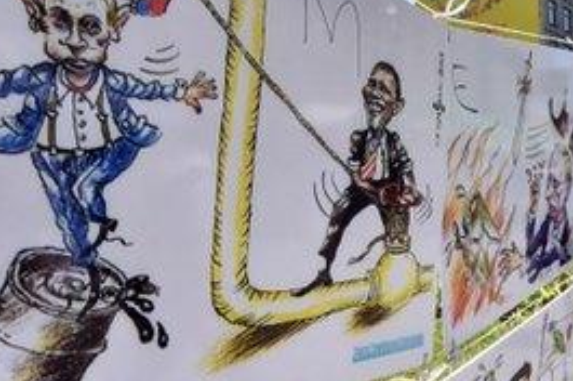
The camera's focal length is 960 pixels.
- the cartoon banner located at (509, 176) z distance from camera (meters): 2.0
